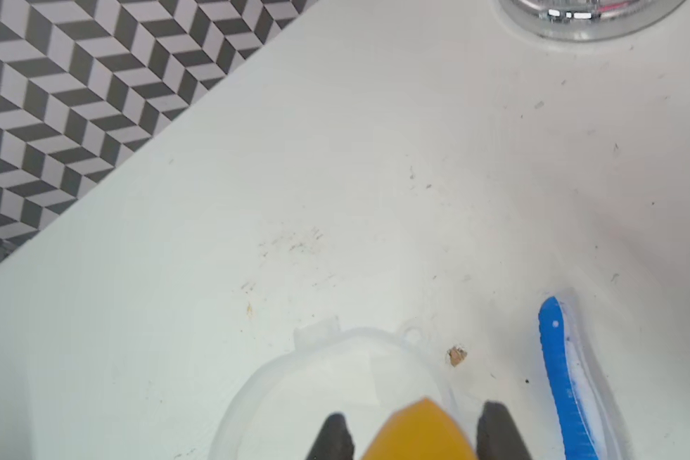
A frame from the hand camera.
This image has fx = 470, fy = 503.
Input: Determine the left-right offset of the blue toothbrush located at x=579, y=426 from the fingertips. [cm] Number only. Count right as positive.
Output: +8.9
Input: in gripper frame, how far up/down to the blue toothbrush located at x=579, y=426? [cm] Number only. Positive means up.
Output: -11.7
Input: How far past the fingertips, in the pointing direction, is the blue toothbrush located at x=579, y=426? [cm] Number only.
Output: 8.8
